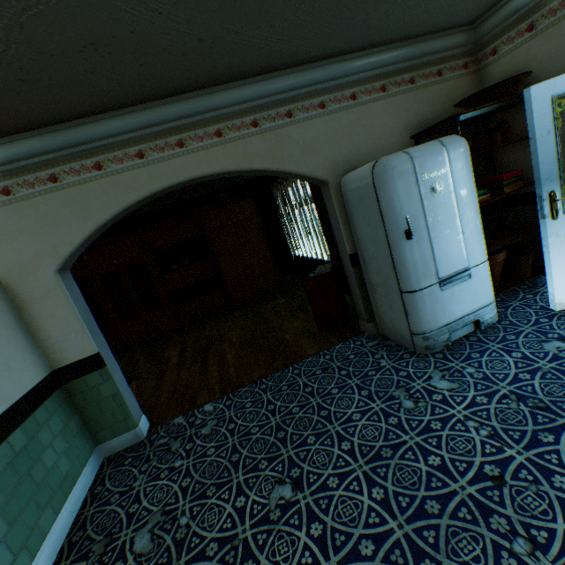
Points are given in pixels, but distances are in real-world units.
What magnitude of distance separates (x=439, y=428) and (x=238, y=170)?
298 centimetres

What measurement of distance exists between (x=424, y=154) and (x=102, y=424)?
4277 millimetres

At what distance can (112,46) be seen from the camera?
184 centimetres

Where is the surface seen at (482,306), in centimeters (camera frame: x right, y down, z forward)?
(215, 26, 304)

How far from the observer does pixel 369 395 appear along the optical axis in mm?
2684

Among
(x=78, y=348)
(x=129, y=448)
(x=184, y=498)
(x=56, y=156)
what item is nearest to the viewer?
(x=184, y=498)

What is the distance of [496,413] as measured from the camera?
2.07 m

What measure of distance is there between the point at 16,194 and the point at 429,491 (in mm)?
4028

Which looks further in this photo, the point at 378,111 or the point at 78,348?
the point at 378,111

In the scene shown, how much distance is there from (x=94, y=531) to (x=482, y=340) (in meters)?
3.86

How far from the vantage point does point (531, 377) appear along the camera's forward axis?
227 centimetres

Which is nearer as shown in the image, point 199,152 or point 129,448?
point 199,152

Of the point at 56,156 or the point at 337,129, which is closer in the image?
the point at 56,156

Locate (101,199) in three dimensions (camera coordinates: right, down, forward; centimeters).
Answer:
(-177, -82, 276)

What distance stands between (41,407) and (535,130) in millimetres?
5038

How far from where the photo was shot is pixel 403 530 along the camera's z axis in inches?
62.2

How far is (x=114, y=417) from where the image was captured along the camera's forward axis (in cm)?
308

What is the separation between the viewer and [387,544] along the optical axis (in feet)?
5.05

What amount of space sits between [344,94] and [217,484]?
4067mm

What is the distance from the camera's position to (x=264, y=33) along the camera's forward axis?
222 cm

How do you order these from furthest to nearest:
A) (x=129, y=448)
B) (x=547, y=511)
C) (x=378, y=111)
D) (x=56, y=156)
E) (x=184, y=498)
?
(x=378, y=111)
(x=129, y=448)
(x=56, y=156)
(x=184, y=498)
(x=547, y=511)

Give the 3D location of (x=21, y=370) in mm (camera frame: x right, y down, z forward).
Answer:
(-2298, 774, 2488)

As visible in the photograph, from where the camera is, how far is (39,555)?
2018 mm
